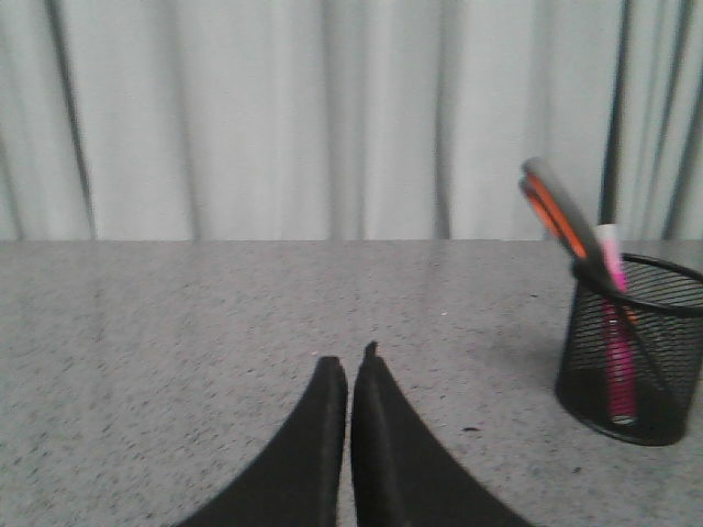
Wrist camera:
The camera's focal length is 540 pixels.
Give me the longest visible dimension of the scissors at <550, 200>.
About 9.0cm, I think.
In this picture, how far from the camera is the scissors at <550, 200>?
About 31.0cm.
